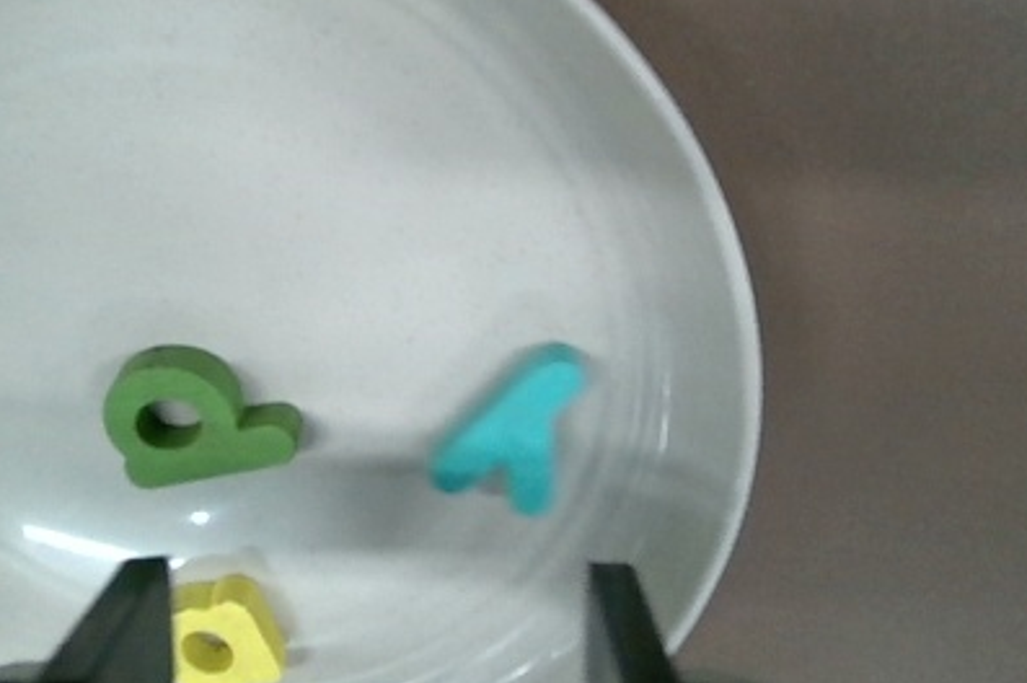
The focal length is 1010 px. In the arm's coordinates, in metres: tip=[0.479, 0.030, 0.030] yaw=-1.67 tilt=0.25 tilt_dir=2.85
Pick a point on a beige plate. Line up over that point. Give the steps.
Beige plate: pixel (6, 89)
Spot straight below the gripper: (400, 505)
Gap right in the picture ≈ -0.061 m
Gap up in the picture ≈ 0.080 m
Picture right, in the arm's axes = (cos(yaw), sin(yaw)) = (cos(-1.67), sin(-1.67)) = (-0.099, -0.995)
Picture up, in the arm's axes = (-sin(yaw), cos(yaw)) = (0.995, -0.099)
Move = gap right · picture right + gap up · picture up = -0.061 · (-0.099, -0.995) + 0.080 · (0.995, -0.099) = (0.086, 0.053) m
Target = tip + move = (0.479, 0.030) + (0.086, 0.053) = (0.565, 0.083) m
Length of the move = √(0.086² + 0.053²) = 0.101 m
Lined up before moving (within 0.02 m)? 0.101 ≥ 0.02, so no
